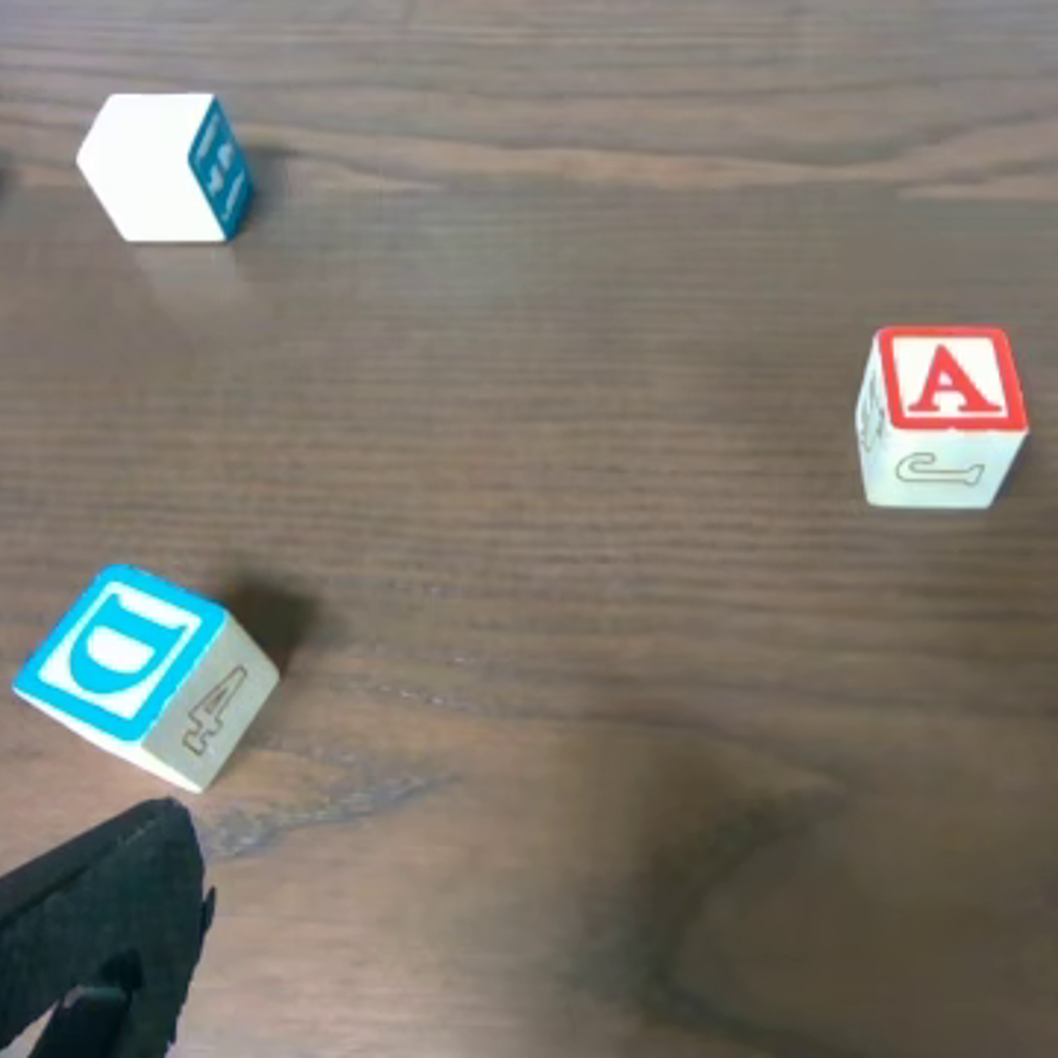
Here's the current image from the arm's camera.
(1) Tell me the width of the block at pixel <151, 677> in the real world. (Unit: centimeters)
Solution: 3.9
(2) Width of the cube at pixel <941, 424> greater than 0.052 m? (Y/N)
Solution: N
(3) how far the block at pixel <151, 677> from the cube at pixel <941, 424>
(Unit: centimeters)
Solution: 16.3
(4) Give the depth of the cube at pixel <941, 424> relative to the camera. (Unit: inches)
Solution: 7.9
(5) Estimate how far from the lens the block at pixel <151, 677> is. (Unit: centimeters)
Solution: 17.4
